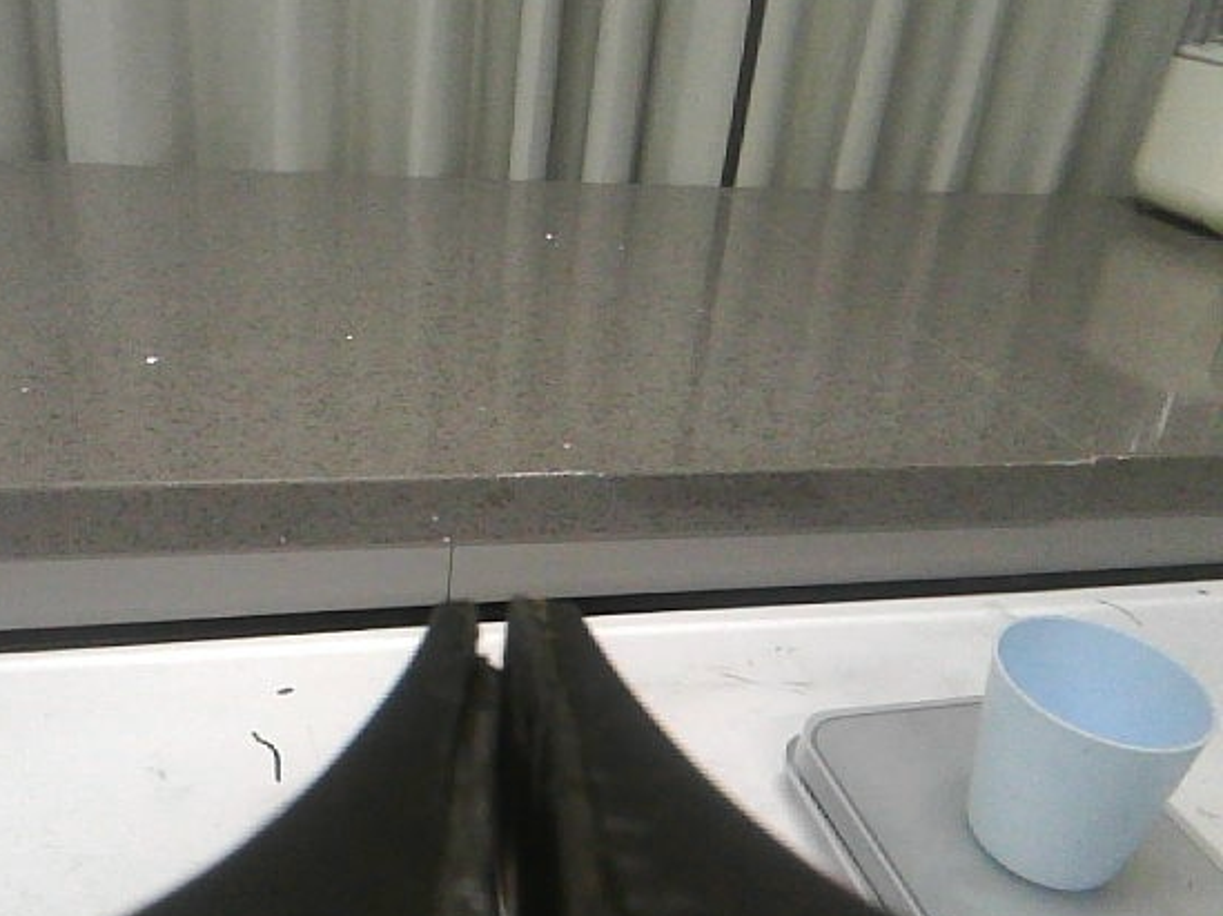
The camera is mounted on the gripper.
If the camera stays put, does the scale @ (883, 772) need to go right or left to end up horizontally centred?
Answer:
left
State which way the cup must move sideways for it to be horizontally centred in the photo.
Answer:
left
